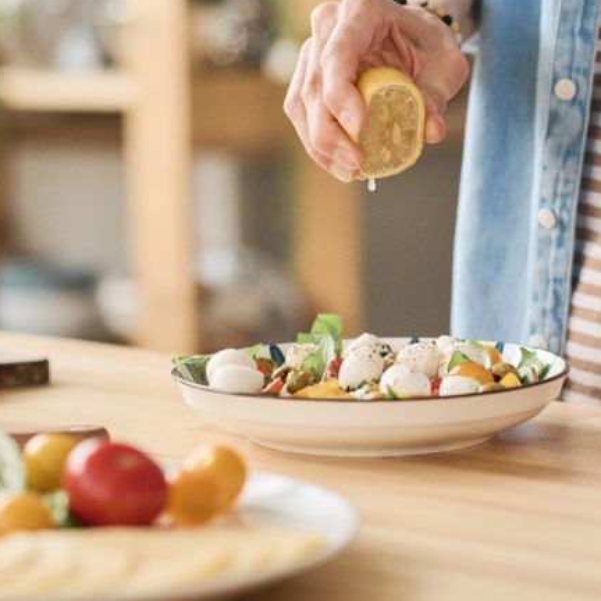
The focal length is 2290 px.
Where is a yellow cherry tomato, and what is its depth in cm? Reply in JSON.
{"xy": [14, 514], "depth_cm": 96.7}
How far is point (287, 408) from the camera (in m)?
1.150
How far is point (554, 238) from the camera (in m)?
1.546
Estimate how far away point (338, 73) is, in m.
1.307
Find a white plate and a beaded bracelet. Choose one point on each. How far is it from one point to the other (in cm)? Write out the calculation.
White plate: at (376, 415), depth ≈ 114.4 cm
Beaded bracelet: at (433, 10), depth ≈ 149.3 cm
Difference in the image plane ≈ 24.5 cm
Depth difference = 149.3 - 114.4 = 34.9 cm
Distance = √(difference in the image plane² + depth difference²) = √(24.5² + 34.9²) = 42.6 cm
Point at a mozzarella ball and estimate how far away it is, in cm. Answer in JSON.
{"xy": [237, 380], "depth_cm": 119.3}
